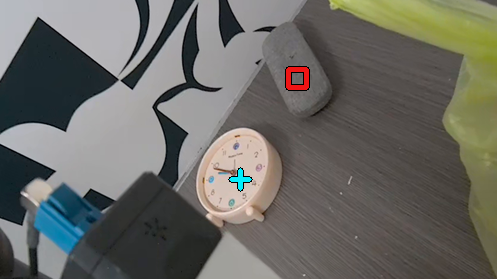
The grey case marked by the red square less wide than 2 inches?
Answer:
no
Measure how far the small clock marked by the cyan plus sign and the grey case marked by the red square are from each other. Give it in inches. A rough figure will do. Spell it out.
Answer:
six inches
